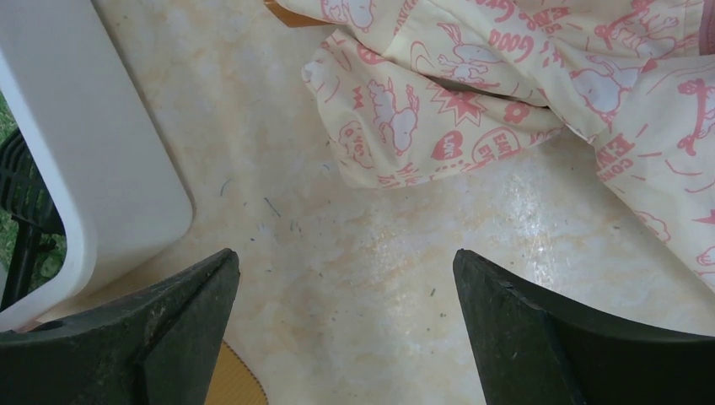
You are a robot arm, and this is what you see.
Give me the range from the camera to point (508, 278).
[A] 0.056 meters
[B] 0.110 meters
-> [B] 0.110 meters
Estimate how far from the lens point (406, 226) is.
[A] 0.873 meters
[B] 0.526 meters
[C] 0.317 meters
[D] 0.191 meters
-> [C] 0.317 meters
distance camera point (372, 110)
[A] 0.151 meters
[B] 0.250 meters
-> [B] 0.250 meters
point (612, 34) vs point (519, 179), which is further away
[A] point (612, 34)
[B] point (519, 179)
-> [B] point (519, 179)
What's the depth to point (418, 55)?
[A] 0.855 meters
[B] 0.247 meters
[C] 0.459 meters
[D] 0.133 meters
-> [B] 0.247 meters
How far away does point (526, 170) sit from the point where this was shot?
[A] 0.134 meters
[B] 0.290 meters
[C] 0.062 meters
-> [B] 0.290 meters
